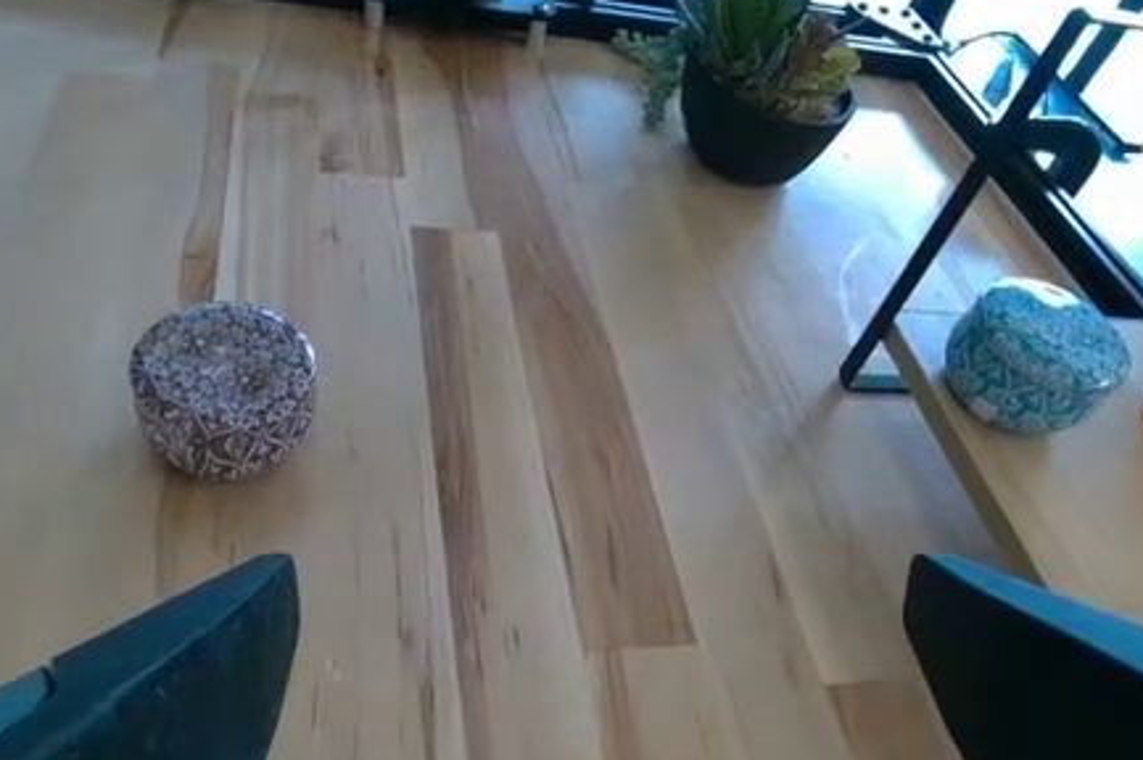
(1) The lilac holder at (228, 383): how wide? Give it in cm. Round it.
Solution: 6 cm
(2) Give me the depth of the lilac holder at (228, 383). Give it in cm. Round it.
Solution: 29 cm
